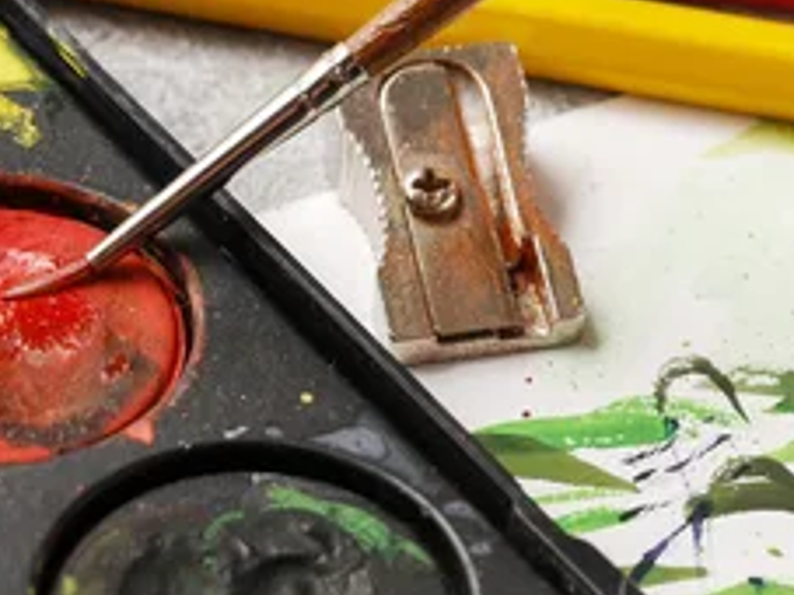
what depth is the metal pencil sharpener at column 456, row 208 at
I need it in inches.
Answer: 12.0in
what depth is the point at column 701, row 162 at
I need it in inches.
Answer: 12.5in
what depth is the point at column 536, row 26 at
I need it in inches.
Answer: 12.6in
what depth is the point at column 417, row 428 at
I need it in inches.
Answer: 11.0in
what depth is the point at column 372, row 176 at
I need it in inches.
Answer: 12.0in
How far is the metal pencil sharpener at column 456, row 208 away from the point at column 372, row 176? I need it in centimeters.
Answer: 0.7cm
